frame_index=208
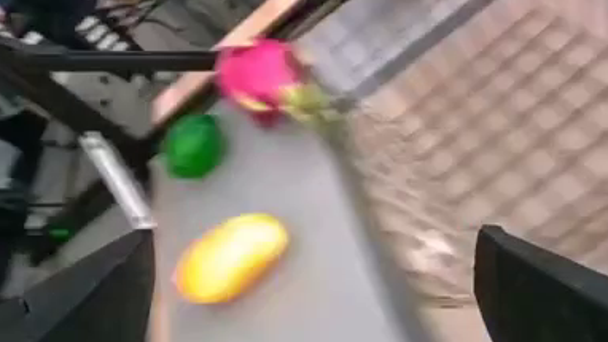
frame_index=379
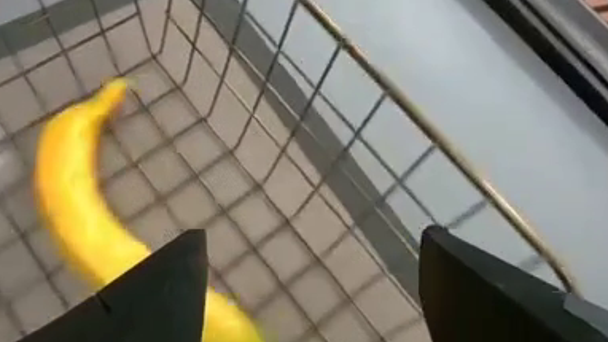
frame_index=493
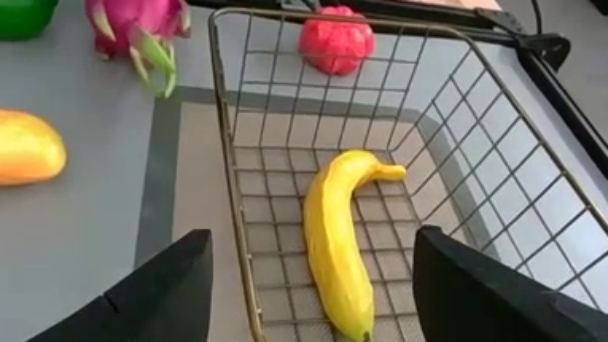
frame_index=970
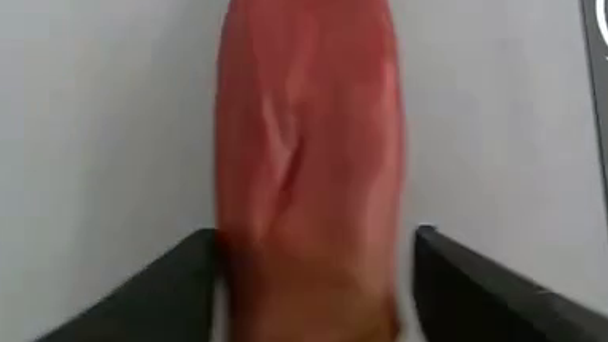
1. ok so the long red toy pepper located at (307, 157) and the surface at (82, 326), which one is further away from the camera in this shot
the long red toy pepper located at (307, 157)
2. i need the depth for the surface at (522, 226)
12.2 centimetres
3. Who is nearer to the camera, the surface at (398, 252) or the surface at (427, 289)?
the surface at (427, 289)
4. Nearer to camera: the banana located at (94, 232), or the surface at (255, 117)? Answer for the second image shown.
the banana located at (94, 232)
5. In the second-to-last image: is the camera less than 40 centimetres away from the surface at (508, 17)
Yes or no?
no
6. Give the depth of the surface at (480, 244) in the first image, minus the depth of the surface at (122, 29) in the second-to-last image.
-36.5 centimetres
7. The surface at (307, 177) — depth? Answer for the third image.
46.1 centimetres
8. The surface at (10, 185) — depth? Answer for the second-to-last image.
37.8 centimetres
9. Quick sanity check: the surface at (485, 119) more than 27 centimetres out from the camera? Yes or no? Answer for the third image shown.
yes
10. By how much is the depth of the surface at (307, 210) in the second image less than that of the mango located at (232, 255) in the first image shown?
14.3 centimetres
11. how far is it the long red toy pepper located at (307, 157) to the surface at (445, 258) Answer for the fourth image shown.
2.9 centimetres
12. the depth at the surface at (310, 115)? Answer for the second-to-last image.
52.4 centimetres
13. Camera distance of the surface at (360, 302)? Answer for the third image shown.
34.4 centimetres
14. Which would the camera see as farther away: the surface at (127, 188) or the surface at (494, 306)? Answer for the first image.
the surface at (127, 188)
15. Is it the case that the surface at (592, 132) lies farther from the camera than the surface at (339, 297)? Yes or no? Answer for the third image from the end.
yes
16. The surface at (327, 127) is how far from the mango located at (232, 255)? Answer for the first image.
17.2 centimetres
